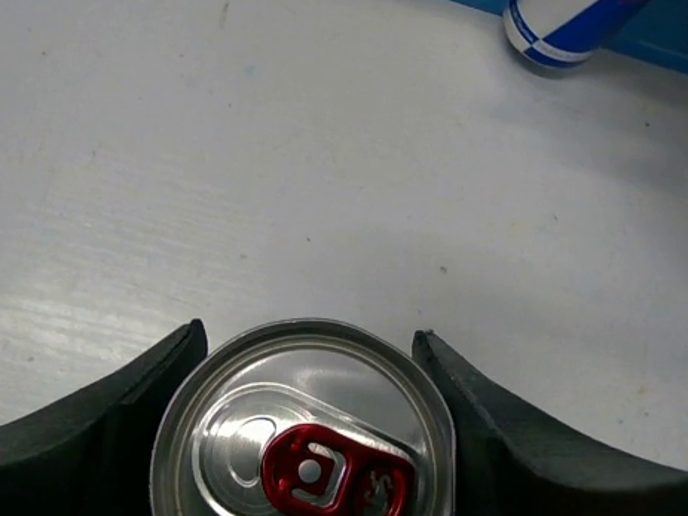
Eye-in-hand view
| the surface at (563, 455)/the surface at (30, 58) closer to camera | The surface at (563, 455). |
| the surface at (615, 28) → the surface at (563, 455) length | 251 mm. |
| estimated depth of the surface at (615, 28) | 266 mm. |
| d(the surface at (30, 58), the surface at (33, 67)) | 5 mm. |
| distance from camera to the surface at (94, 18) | 269 mm. |
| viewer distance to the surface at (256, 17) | 285 mm. |
